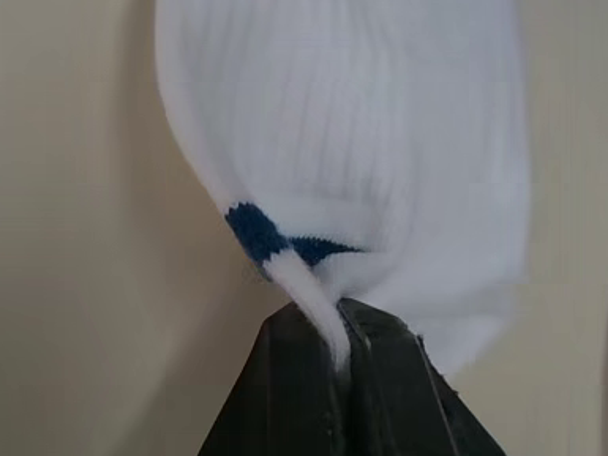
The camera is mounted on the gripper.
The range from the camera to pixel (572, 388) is 11.8 centimeters.
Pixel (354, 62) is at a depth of 11.1 centimeters.
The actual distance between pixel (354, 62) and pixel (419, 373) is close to 6.0 centimeters.
